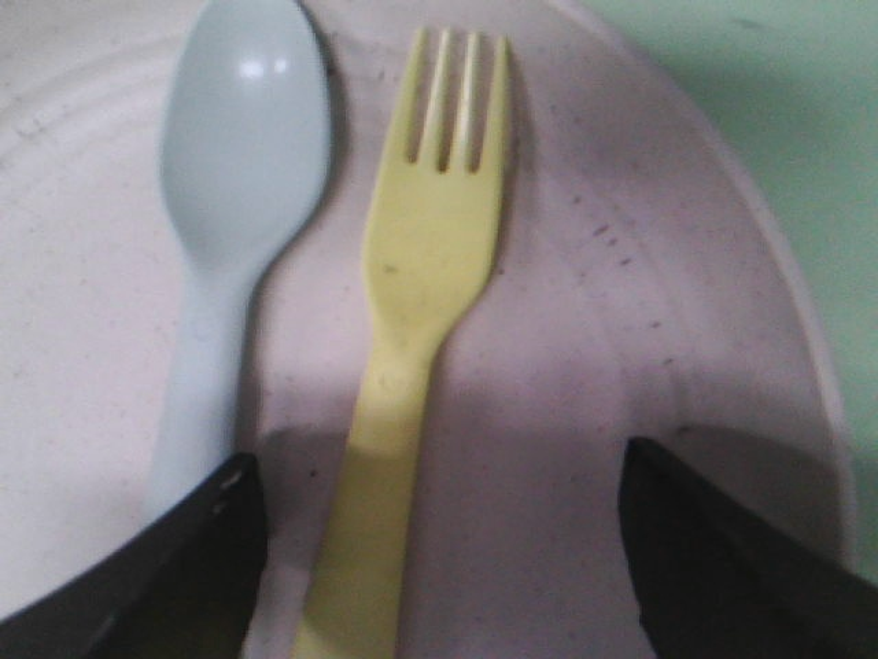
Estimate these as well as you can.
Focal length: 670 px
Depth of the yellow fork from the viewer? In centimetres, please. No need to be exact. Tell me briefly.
13 cm.

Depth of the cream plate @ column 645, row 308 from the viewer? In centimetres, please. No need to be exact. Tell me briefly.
13 cm.

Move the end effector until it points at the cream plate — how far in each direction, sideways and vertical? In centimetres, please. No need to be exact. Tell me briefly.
Go 4 cm right and 3 cm up.

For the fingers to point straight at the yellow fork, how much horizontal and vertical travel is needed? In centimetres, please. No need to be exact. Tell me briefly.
That's 0 cm left and 4 cm up.

